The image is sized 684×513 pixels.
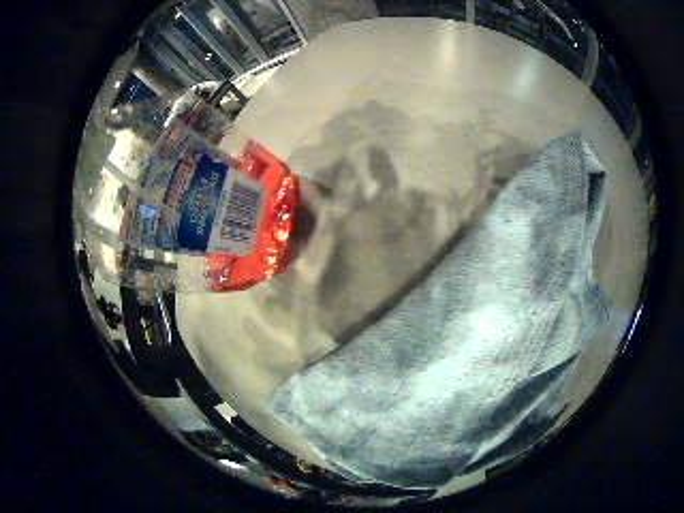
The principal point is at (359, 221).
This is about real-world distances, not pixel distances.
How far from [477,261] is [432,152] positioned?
0.273 ft

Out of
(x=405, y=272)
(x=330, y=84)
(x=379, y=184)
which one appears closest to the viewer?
(x=405, y=272)

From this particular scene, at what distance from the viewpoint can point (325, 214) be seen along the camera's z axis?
0.122 meters

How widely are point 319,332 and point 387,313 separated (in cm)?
5.6

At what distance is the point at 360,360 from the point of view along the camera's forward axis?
0.242 ft

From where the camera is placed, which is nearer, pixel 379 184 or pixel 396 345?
pixel 396 345

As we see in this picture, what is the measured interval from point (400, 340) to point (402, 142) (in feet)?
0.452

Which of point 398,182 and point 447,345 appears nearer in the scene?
point 447,345

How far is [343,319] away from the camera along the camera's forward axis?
0.097 metres

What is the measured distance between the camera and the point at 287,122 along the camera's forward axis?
17.1cm

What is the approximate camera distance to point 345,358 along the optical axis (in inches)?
3.04

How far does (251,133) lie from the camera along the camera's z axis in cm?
19.4

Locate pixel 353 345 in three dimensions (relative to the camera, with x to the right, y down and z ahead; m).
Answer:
(-0.006, 0.080, 0.081)

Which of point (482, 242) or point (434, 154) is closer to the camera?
point (482, 242)

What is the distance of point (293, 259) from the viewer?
0.119 meters

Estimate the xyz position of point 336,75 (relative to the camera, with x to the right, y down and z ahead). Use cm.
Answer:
(-3.8, -19.0, 17.6)

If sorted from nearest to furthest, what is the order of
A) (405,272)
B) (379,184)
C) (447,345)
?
(447,345)
(405,272)
(379,184)

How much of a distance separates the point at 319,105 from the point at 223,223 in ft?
0.545

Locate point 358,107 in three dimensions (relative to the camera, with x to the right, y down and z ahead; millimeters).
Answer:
(-6, -108, 146)

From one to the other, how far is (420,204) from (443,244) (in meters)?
0.031

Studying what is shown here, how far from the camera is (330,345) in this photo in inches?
3.68

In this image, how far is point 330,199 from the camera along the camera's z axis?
125 mm

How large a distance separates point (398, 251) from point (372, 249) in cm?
1.7
